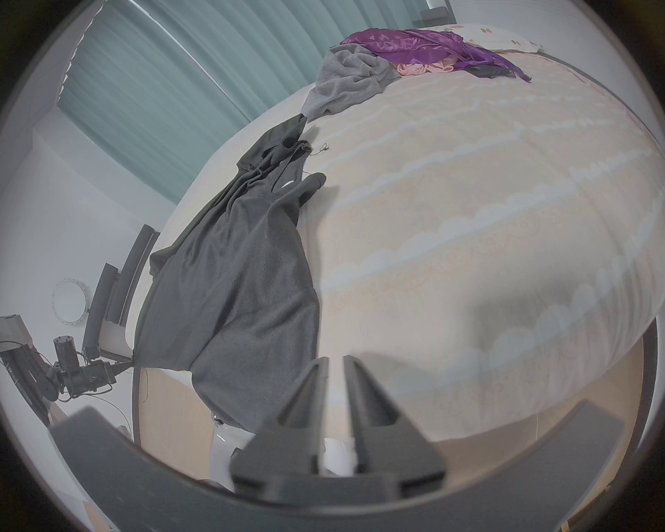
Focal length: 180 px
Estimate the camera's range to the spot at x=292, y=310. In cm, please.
12.7
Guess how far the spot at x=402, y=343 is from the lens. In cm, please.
9.3
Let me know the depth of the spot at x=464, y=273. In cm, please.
9.1
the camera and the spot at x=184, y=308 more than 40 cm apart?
no
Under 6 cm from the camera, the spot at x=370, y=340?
no
